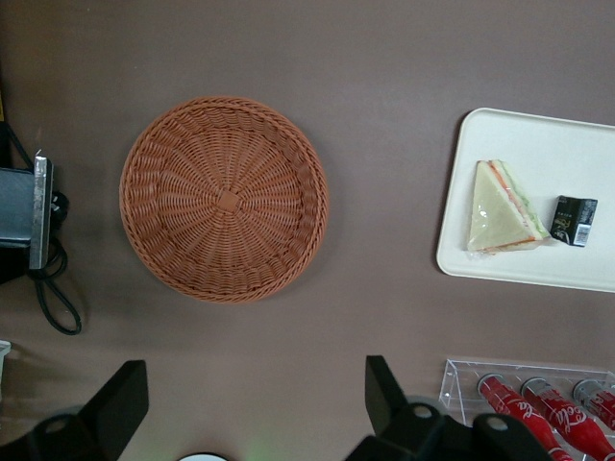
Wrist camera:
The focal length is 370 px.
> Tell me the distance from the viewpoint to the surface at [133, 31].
52.5 cm
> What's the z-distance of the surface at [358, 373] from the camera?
64.9 cm
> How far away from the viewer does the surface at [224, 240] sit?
58.1 cm
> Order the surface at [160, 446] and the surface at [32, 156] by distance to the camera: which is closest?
the surface at [32, 156]
